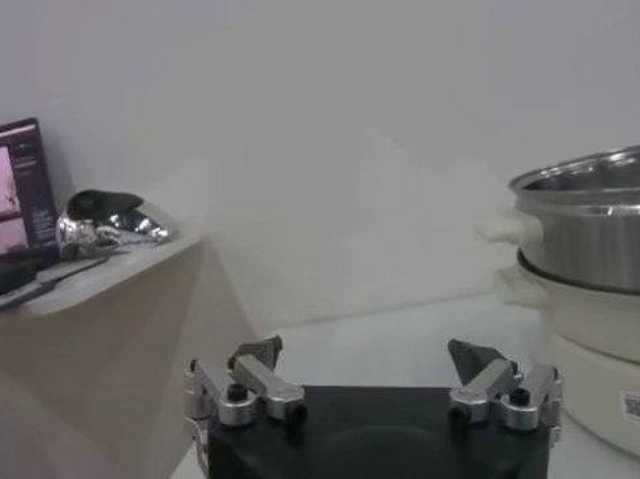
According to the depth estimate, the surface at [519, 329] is five hundred sixty-four millimetres from the camera.
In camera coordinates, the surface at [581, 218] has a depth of two hundred ninety-one millimetres.
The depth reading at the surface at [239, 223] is seven hundred seventy-six millimetres.
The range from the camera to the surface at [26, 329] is nine hundred one millimetres.
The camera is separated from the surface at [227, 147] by seven hundred fifty-six millimetres.
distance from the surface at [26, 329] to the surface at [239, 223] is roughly five hundred eleven millimetres
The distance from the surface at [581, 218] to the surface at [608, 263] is thirty-six millimetres.
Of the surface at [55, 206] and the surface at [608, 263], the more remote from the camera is the surface at [55, 206].
